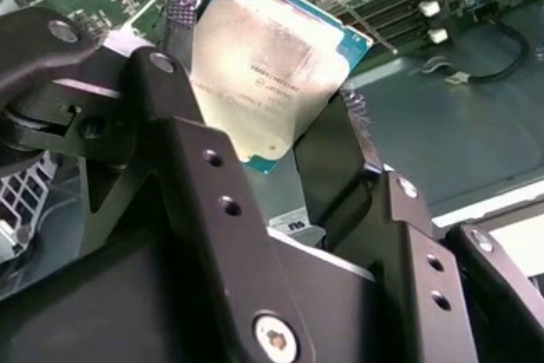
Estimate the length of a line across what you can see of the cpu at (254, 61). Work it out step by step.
Actual size ≈ 4.3 cm
Opposite edges: (196, 20), (321, 110)
Size in the image = √((321 - 196)² + (110 - 20)²) = 154 px
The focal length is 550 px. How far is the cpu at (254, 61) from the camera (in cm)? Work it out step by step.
Depth = focal length × actual size / size in the image = 550 × 4.3 / 154 = 15.4 cm
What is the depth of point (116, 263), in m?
0.070
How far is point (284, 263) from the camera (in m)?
0.084
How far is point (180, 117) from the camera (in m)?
0.098
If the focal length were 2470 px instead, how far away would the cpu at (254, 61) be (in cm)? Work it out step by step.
Depth = focal length × actual size / size in the image = 2470 × 4.3 / 154 = 69.0 cm
